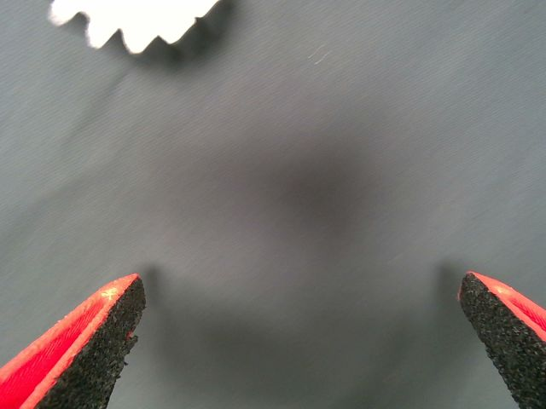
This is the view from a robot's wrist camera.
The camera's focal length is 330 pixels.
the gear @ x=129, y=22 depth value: 3.5 in.
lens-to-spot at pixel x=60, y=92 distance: 3.6 in.
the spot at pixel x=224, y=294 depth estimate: 4.5 in.
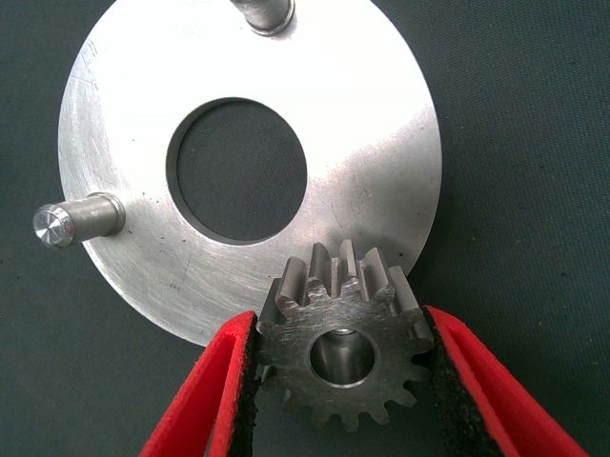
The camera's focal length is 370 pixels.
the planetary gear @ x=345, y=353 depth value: 3.5 in.
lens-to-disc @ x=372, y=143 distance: 4.6 in.
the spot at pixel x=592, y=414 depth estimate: 5.3 in.
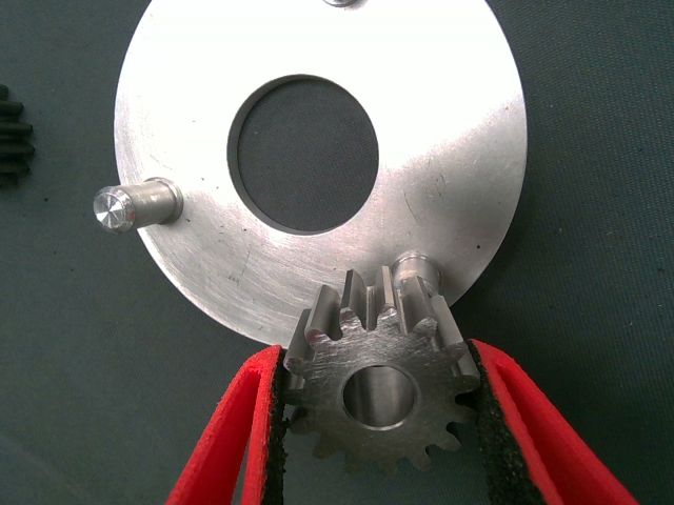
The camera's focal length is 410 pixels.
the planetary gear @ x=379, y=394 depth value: 3.5 in.
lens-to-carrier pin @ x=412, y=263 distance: 5.0 in.
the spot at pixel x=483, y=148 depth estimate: 4.7 in.
